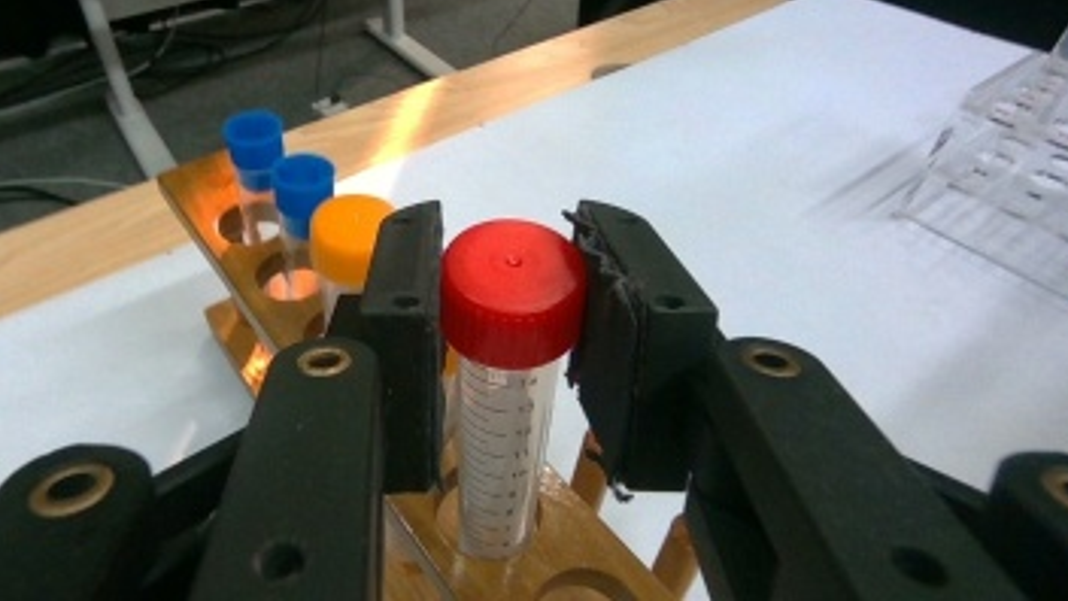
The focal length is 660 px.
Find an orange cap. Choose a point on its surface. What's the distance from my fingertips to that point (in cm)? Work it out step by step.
Where the fingertips would meet: pixel (504, 249), depth ≈ 11.2 cm
Orange cap: pixel (350, 213), depth ≈ 15.1 cm
Forward = object depth - fingertip depth = 15.1 - 11.2 = 3.9 cm
Right of the fingertips ≈ -3.2 cm
Down from the fingertips ≈ -0.7 cm
Total distance = sqrt(forward^2 + right^2 + down^2) = sqrt(3.9^2 + (-3.2)^2 + (-0.7)^2) = 5.1 cm
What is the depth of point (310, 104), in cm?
165.8
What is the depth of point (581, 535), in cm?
13.8
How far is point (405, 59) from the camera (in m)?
1.801
